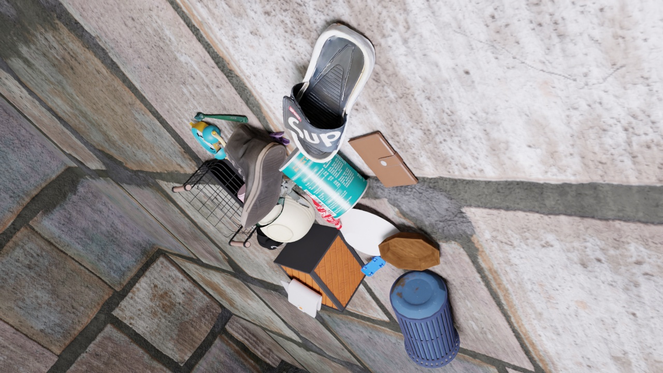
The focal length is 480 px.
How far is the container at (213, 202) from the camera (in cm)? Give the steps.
Edge pixels: (183, 183), (250, 246)
True size parallel to the image plane ≈ 25.4 cm
Size in pixels = √((250 − 183)² + (246 − 183)²) = 92 px
Distance from the camera = focal length × true size ÷ size in pixels = 480 × 25.4 ÷ 92 = 132.5 cm
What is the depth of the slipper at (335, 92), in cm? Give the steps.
Edge pixels: (351, 28), (300, 151)
True size parallel to the image plane ≈ 20.7 cm
Size in pixels = √((351 − 300)² + (151 − 28)²) = 133 px
Distance from the camera = focal length × true size ÷ size in pixels = 480 × 20.7 ÷ 133 = 74.7 cm
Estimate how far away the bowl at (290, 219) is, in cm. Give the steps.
Edge pixels: (307, 200), (270, 239)
True size parallel to the image plane ≈ 13.2 cm
Size in pixels = √((307 − 270)² + (239 − 200)²) = 54 px
Distance from the camera = focal length × true size ÷ size in pixels = 480 × 13.2 ÷ 54 = 117.3 cm
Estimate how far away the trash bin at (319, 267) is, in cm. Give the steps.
Edge pixels: (286, 244), (352, 297)
True size parallel to the image plane ≈ 22.2 cm
Size in pixels = √((352 − 286)² + (297 − 244)²) = 85 px
Distance from the camera = focal length × true size ÷ size in pixels = 480 × 22.2 ÷ 85 = 125.4 cm
